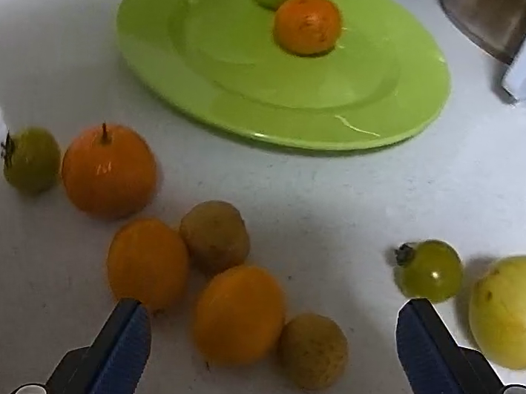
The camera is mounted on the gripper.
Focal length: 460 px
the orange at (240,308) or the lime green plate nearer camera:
The orange
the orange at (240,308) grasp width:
3 centimetres
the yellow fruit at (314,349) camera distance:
15 centimetres
